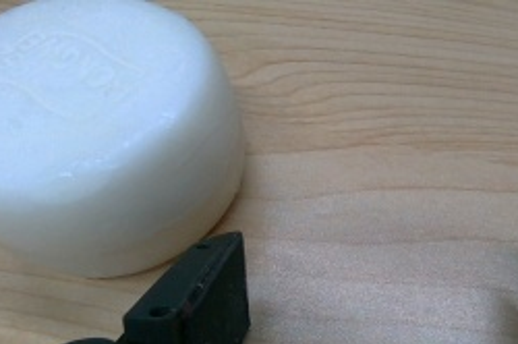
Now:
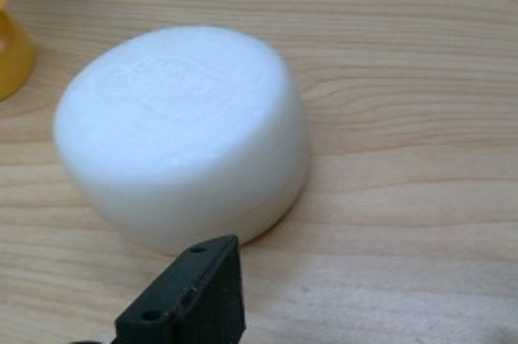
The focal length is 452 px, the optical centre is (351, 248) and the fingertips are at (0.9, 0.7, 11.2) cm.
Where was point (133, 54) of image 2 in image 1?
[17, 28]
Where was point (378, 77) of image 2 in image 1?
[330, 61]
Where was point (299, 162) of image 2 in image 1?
[231, 165]
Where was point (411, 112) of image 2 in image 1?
[366, 105]
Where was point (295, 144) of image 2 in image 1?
[224, 143]
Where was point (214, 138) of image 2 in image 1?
[115, 143]
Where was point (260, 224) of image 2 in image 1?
[181, 243]
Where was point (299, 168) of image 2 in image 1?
[231, 172]
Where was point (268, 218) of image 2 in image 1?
[191, 235]
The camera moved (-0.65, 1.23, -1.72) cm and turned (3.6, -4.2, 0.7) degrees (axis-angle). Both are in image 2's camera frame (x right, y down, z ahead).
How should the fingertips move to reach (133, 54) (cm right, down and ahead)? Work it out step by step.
In image 1: (17, 28)
Lens distortion: small
With the camera's turn undone = (17, 28) rotated by (-3.6, 4.2, -0.7) degrees = (71, 75)
Shift in x = 71 − 133 = -62 px
Pixels from centre = 71 − 351 = -280 px
Depth = (focal length × move right − pixels from centre × move ahead) ÷ shift = (452 × (-0.65) − (-280) × (-1.72)) ÷ (-62) = (-293.8 − 481.6) ÷ (-62) = -775.4 ÷ (-62) = 12.5 cm
Right of the camera = (x − centre x) × depth ÷ focal length = (133 − 351) × 12.5 ÷ 452 = -6.0 cm
Down from the camera = (y − centre y) × depth ÷ focal length = (54 − 248) × 12.5 ÷ 452 = -5.4 cm
Offset = (right, down, depth) − fingertips = (-6.0, -5.4, 12.5) − (0.9, 0.7, 11.2) = (-6.9, -6.1, 1.3) cm
Between the fingers? no
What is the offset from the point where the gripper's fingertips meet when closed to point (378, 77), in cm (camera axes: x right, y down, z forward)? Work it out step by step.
In image 1: (330, 61)
Lens distortion: small
With the camera's turn undone = (330, 61) rotated by (-3.6, 4.2, -0.7) degrees = (361, 94)
Shift in x = 361 − 378 = -17 px
Pixels from centre = 361 − 351 = 10 px
Depth = (focal length × move right − pixels from centre × move ahead) ÷ shift = (452 × (-0.65) − 10 × (-1.72)) ÷ (-17) = (-293.8 − (-17.2)) ÷ (-17) = -276.6 ÷ (-17) = 16.3 cm
Right of the camera = (x − centre x) × depth ÷ focal length = (378 − 351) × 16.3 ÷ 452 = 1.0 cm
Down from the camera = (y − centre y) × depth ÷ focal length = (77 − 248) × 16.3 ÷ 452 = -6.2 cm
Offset = (right, down, depth) − fingertips = (1.0, -6.2, 16.3) − (0.9, 0.7, 11.2) = (0.1, -6.9, 5.1) cm
Between the fingers? no
